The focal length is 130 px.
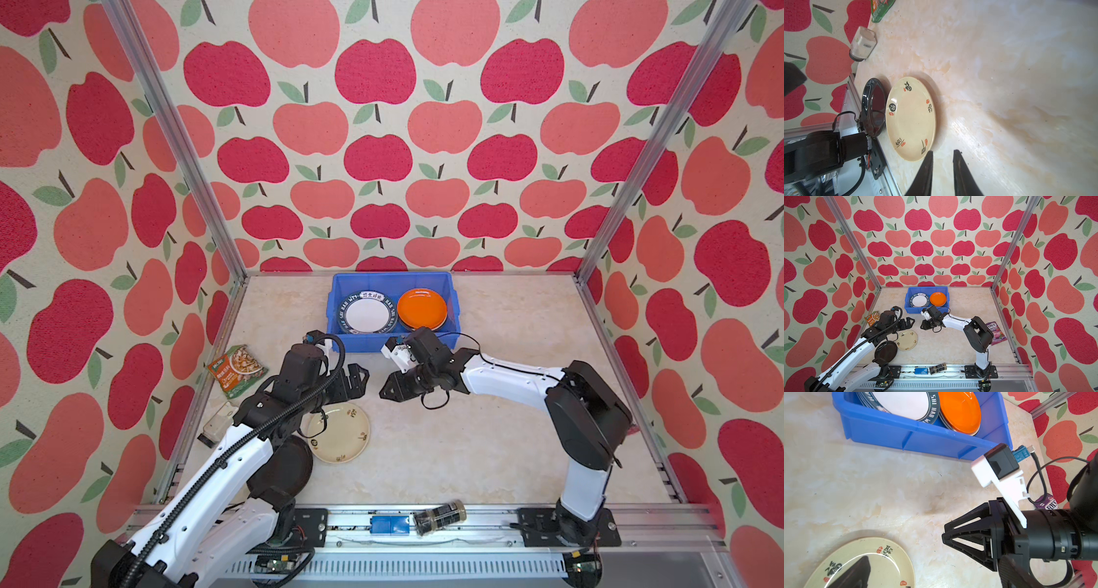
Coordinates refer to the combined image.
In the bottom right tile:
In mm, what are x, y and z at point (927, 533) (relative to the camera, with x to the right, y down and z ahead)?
(-30, 84, 277)

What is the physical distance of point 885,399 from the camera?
25.2 centimetres

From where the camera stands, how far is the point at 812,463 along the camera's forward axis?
20.1 centimetres

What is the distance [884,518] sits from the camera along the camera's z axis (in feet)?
0.791

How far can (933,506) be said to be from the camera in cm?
29.9

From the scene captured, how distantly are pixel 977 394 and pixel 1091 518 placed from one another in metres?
0.419

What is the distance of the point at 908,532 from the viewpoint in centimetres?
25.8

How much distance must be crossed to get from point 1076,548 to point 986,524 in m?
0.095

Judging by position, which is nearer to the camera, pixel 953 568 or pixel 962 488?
pixel 953 568

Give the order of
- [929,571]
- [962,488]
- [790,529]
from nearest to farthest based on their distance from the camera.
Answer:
1. [790,529]
2. [929,571]
3. [962,488]

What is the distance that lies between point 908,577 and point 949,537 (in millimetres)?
109

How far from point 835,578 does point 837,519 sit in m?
0.078

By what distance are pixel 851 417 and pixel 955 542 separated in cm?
21.2

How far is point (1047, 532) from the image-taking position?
0.522 feet

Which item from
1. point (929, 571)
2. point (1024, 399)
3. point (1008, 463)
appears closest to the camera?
point (1008, 463)

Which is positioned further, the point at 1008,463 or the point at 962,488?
the point at 962,488

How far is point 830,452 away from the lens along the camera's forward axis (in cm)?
21.7

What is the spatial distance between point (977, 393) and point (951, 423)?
0.176 metres

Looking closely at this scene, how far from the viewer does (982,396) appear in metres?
0.400

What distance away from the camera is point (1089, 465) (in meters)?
0.132

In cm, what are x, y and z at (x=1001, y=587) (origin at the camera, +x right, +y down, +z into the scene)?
(15.1, 23.1, 35.1)

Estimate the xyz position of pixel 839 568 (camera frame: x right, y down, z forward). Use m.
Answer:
(-0.150, 0.108, 0.194)
